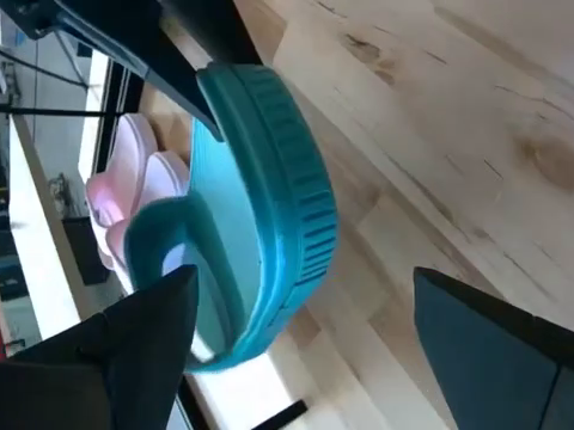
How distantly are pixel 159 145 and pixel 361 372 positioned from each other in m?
0.35

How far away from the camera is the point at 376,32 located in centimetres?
23.9

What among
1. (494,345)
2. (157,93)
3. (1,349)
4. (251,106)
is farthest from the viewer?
(1,349)

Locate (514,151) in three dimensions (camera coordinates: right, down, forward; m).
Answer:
(0.113, -0.032, 0.194)

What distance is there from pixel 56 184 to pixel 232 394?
4453mm

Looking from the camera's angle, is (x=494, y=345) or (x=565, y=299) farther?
(x=565, y=299)

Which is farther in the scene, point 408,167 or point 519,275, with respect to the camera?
point 408,167

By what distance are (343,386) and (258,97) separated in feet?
0.83

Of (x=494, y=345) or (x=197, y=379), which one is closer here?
(x=494, y=345)

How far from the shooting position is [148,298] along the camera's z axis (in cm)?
8.0

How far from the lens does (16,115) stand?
414 millimetres

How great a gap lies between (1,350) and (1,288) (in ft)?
2.12

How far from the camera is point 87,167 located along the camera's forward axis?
0.65 m

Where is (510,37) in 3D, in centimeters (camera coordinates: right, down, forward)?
(10.7, -8.6, 18.8)

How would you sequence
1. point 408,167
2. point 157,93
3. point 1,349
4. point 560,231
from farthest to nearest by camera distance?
point 1,349 > point 157,93 > point 408,167 > point 560,231

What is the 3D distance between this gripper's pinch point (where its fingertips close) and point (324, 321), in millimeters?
208

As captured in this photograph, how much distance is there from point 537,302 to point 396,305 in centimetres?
8.2

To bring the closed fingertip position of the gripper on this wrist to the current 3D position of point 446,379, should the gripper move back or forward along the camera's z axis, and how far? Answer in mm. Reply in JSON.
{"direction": "back", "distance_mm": 21}

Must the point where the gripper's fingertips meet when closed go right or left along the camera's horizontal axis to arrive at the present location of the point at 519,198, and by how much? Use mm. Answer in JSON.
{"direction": "right", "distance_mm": 109}

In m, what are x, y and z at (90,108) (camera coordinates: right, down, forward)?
(-0.319, -0.173, 0.617)

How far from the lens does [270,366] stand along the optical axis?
369 millimetres

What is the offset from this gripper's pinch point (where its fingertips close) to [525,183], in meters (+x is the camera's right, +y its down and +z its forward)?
(0.110, -0.036, 0.083)

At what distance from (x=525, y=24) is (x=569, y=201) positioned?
8.5cm

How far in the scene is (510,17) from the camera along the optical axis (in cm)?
18.7

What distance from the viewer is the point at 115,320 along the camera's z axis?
70 mm

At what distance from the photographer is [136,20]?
0.458 ft

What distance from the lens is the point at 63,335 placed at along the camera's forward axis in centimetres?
6.4
